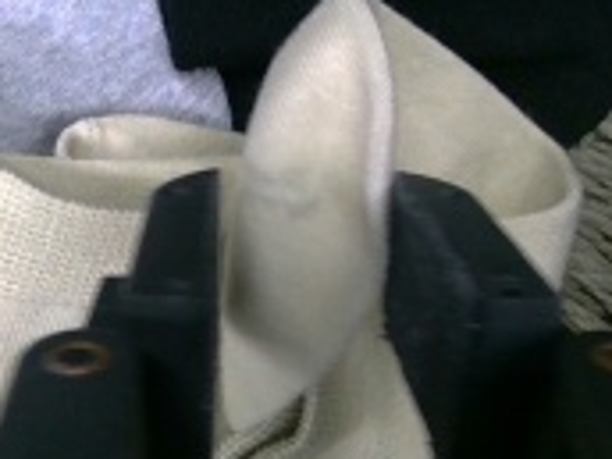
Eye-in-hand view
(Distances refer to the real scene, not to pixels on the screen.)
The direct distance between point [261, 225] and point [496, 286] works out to 0.032 m.
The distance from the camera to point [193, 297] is 0.075 m.
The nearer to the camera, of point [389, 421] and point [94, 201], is point [94, 201].
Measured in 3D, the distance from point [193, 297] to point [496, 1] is 0.092 m.
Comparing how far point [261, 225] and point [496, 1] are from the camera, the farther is point [496, 1].
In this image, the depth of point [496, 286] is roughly 0.076 m.
